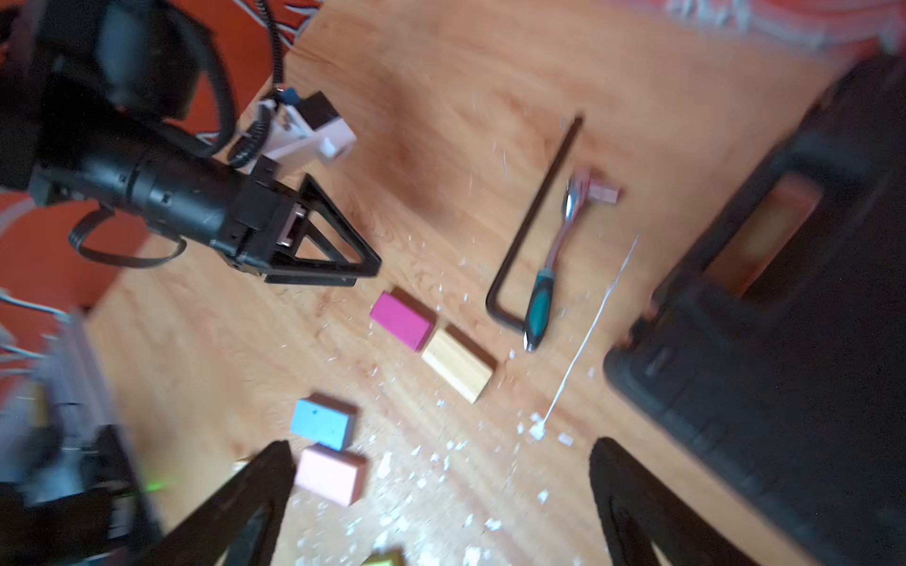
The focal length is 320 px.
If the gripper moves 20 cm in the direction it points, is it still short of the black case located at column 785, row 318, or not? no
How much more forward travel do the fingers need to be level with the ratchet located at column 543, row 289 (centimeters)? 16.7 cm
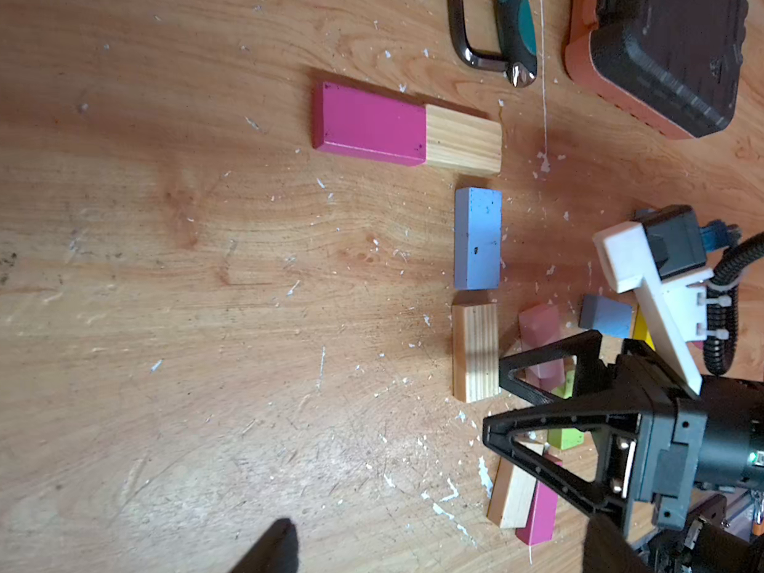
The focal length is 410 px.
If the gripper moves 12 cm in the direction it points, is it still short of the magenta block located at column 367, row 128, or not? yes
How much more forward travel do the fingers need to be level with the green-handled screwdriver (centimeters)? 24.6 cm
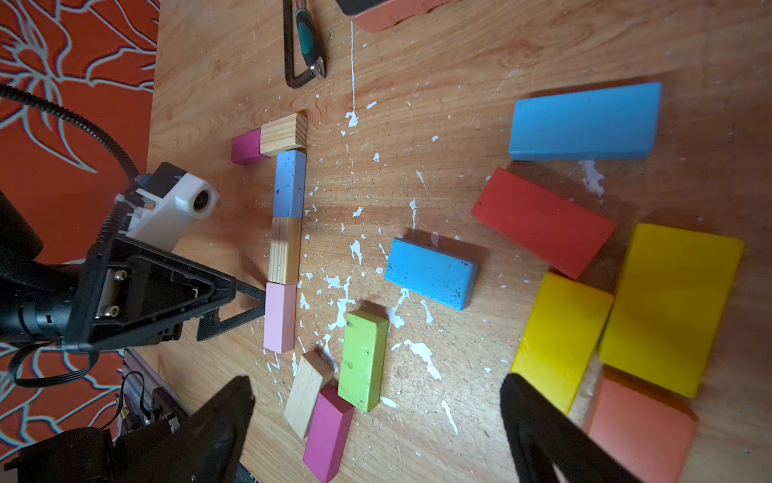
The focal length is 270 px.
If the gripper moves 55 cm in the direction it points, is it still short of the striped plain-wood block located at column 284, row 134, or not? no
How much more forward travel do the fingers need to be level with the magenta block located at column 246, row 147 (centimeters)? 25.7 cm
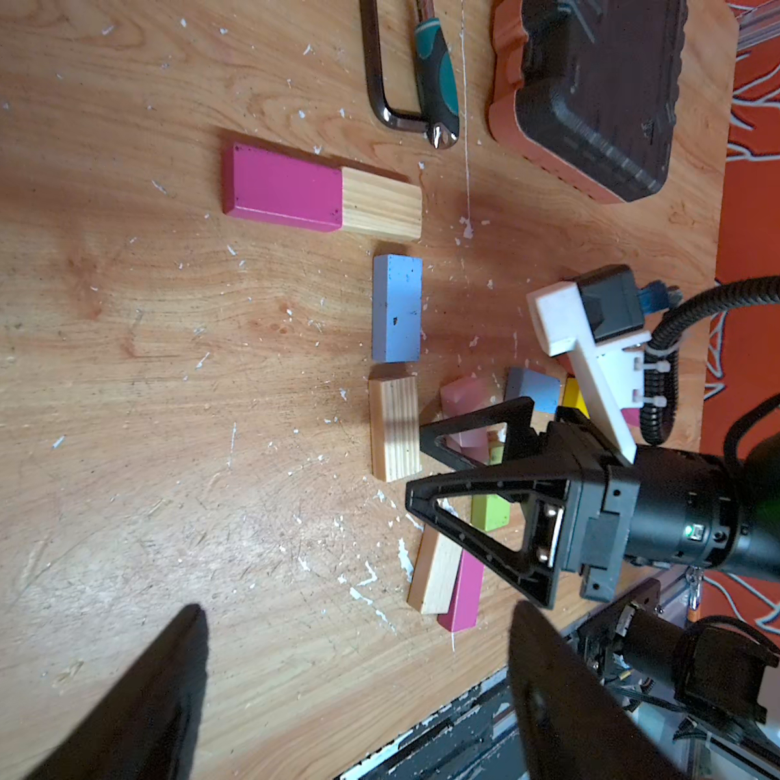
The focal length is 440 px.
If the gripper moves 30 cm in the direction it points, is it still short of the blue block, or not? no
